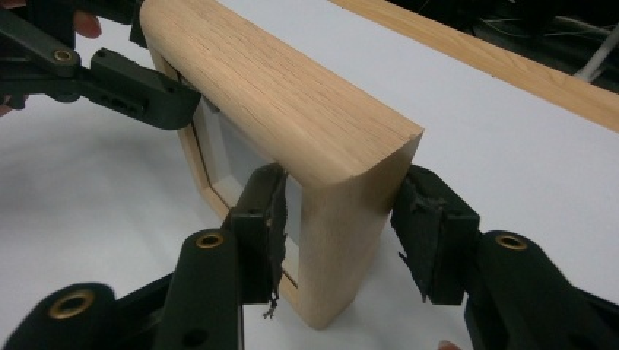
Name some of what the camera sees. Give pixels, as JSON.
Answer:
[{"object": "glass pane", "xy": [234, 156]}]

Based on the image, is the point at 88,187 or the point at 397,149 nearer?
the point at 397,149

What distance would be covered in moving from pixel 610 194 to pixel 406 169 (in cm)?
21.7

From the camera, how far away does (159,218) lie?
205 millimetres

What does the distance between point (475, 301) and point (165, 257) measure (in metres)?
0.17

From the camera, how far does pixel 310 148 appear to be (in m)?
0.07

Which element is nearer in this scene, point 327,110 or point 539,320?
point 539,320

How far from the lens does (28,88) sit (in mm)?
110

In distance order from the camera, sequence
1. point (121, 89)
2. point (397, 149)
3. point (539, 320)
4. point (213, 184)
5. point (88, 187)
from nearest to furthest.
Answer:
point (539, 320), point (397, 149), point (121, 89), point (213, 184), point (88, 187)

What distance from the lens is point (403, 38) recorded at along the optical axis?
34.8cm

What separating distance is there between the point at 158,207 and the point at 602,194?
11.76 inches

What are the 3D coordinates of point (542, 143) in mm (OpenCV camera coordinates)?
(181, -24, 245)

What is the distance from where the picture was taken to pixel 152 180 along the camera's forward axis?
0.23m

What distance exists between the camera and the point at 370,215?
0.09 metres

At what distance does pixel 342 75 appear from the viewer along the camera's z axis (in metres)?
0.30

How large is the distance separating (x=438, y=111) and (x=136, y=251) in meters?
0.25

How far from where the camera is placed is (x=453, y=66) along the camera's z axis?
0.31 m

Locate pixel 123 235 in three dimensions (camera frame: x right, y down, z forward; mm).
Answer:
(-116, 38, 197)
